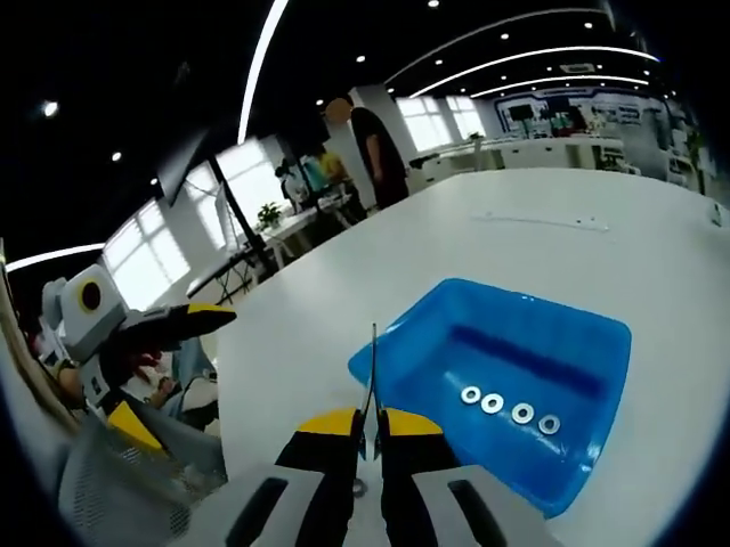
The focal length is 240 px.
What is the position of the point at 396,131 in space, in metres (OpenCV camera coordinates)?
(0.483, -2.802, 3.484)

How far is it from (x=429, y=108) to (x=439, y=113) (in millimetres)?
336

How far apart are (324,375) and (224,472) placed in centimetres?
17.1

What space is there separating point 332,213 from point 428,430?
7.463 feet

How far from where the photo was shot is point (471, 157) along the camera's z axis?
7.423ft

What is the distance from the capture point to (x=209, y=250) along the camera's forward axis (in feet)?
11.355

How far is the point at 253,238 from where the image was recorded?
2.818ft

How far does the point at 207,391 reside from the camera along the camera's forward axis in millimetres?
647

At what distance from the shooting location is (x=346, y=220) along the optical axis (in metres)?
2.414

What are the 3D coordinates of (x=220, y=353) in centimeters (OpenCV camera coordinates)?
(-28.7, 11.8, 39.6)

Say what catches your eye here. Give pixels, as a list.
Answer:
- tweezers (373,375)

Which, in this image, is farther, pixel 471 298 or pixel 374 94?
pixel 374 94

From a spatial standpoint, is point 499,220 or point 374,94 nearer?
point 499,220

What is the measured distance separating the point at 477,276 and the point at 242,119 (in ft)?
11.848

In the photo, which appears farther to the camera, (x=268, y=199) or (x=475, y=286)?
(x=268, y=199)

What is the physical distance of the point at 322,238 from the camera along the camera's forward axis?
2.725 metres

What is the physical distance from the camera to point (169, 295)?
319.8cm

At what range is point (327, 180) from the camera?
1674 millimetres
